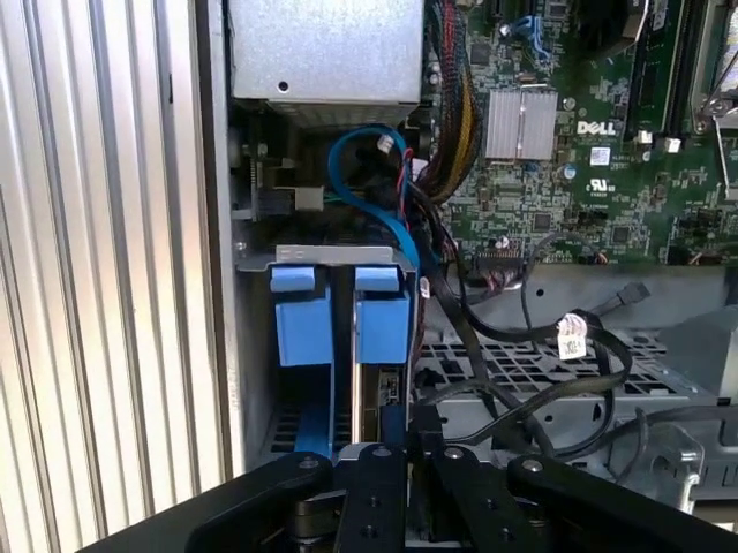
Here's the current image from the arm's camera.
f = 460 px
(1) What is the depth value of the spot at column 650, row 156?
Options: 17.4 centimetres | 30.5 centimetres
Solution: 30.5 centimetres
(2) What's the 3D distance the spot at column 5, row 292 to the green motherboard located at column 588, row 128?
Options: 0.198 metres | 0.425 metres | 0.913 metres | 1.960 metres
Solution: 0.425 metres
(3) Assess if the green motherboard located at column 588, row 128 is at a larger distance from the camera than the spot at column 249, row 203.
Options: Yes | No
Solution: Yes
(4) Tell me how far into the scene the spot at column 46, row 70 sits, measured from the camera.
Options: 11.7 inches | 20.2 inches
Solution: 11.7 inches
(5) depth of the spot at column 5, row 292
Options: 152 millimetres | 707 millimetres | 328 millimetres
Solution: 328 millimetres
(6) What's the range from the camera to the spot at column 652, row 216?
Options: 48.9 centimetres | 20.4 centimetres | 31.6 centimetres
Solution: 31.6 centimetres
